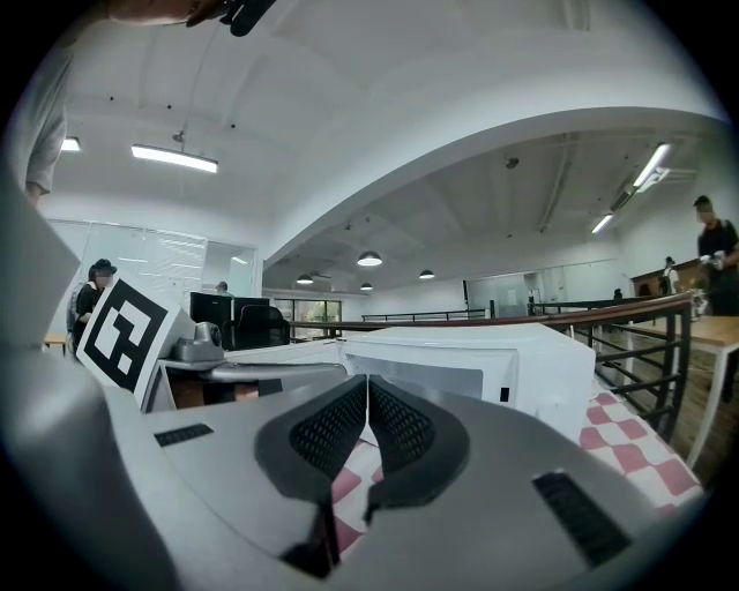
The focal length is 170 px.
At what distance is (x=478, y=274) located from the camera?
4.475m

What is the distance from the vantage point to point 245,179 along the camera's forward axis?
230.1 cm

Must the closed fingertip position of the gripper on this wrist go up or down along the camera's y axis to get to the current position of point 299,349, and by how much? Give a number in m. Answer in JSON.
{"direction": "down", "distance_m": 0.056}

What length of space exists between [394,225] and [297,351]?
414.2 centimetres

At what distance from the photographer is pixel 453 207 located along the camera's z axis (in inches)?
129.31

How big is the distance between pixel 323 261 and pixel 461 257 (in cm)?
424.2

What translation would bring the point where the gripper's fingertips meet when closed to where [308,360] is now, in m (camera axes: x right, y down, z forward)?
(-0.112, 0.082, 0.207)

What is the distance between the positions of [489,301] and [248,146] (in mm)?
6463

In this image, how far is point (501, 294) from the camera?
14.411 ft

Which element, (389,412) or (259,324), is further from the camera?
(259,324)

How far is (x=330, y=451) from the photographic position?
0.222 feet

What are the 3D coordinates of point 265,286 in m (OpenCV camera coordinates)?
(-3.337, -0.131, 5.029)

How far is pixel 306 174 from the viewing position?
6.964 ft

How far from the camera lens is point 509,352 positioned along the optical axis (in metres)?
0.191

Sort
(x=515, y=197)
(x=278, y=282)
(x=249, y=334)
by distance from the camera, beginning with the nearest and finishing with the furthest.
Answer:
(x=249, y=334) < (x=515, y=197) < (x=278, y=282)

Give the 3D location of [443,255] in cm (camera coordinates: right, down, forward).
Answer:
(225.0, -108.8, 508.6)

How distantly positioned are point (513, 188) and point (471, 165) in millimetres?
1081

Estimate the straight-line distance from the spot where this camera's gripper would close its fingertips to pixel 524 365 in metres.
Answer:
0.197

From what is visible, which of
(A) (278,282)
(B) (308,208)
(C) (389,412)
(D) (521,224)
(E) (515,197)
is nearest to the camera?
(C) (389,412)

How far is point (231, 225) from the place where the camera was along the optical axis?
98.61 inches

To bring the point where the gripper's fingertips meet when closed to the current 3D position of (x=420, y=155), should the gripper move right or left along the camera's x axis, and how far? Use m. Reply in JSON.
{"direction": "right", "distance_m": 0.370}

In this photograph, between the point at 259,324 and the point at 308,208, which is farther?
the point at 308,208

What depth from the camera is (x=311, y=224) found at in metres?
1.967

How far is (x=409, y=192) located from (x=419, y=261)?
9.512ft

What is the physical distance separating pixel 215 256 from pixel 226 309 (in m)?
2.128

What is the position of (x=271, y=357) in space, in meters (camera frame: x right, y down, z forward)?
(-0.168, 0.113, 0.264)

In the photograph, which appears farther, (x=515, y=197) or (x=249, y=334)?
(x=515, y=197)
